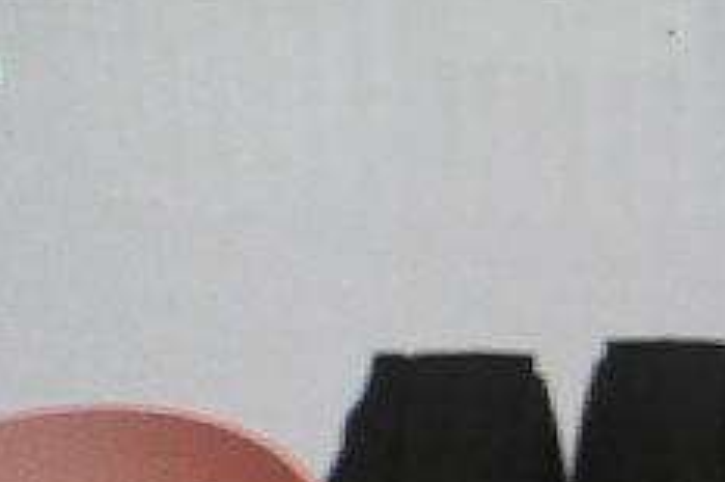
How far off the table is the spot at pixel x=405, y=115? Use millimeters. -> 0
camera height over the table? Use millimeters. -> 272
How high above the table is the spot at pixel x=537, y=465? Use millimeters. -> 209
